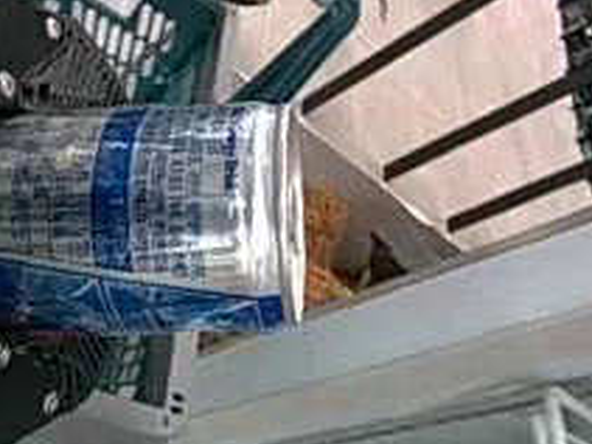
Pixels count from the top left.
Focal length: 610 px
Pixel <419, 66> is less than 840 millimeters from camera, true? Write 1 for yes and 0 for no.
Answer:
0
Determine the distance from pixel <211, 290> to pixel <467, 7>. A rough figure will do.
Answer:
1101 millimeters.
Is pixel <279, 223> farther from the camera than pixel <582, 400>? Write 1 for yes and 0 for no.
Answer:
0
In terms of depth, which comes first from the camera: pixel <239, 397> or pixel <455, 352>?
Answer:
Pixel <455, 352>.
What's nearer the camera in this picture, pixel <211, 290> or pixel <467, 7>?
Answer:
Pixel <211, 290>.
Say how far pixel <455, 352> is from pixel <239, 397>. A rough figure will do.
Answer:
145 millimeters.
